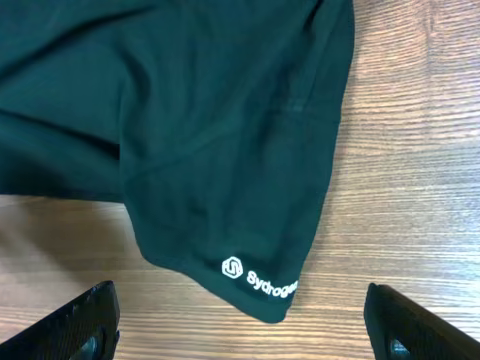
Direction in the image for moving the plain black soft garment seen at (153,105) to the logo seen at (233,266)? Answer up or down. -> Down.
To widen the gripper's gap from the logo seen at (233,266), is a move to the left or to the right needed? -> Right.
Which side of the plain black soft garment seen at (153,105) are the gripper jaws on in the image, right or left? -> Right.
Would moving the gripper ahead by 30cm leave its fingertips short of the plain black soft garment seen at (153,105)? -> No.
